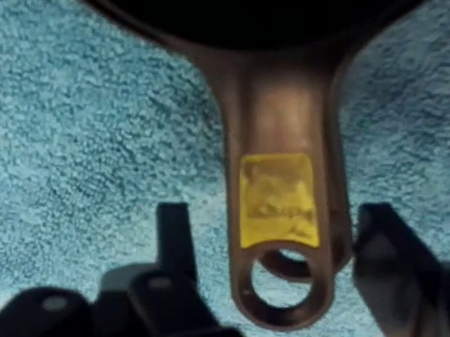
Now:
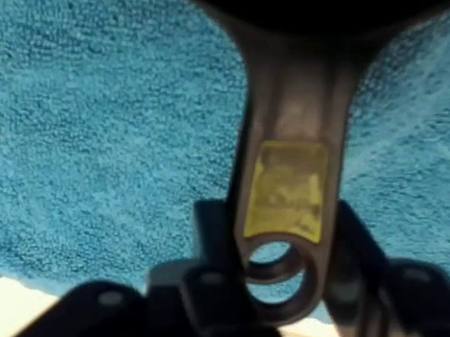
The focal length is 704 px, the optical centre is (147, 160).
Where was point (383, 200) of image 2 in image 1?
hidden
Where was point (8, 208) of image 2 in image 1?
out of view
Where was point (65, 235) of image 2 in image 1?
out of view
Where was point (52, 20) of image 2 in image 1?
out of view
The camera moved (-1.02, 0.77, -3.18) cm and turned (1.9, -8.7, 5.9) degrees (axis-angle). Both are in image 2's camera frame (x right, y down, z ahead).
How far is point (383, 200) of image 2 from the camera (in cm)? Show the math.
Same point in image 1: hidden, so can't triangulate
Depth by eye ≈ 23.8 cm
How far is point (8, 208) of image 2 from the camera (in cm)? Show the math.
Same point in image 1: out of view, so can't triangulate
Depth by eye ≈ 26.3 cm
